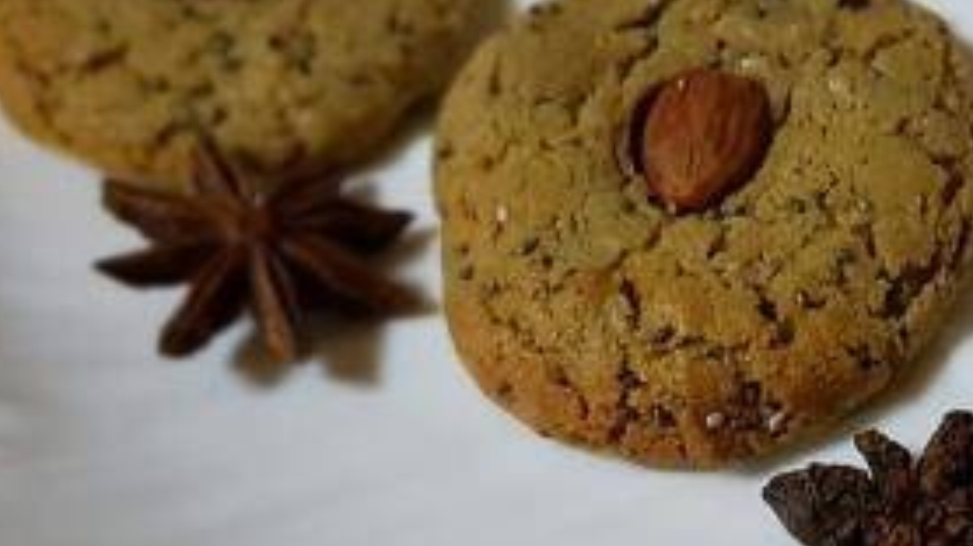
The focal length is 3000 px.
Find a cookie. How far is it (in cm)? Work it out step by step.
Location: (736, 260)
Opposite edges: (456, 330), (967, 71)
Size in pixels = √((967 − 456)² + (330 − 71)²) = 573 px
Physical size ≈ 5.0 cm
Distance from the camera = focal length × physical size / size in pixels = 3000 × 5.0 / 573 = 26.2 cm
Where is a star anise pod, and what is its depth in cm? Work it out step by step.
Location: (253, 253)
Opposite edges: (103, 260), (411, 295)
Size in pixels = √((411 − 103)² + (295 − 260)²) = 310 px
Physical size ≈ 2.8 cm
Distance from the camera = focal length × physical size / size in pixels = 3000 × 2.8 / 310 = 27.1 cm
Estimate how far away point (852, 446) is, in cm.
26.0
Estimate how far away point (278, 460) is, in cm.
26.3
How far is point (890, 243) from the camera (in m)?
0.26
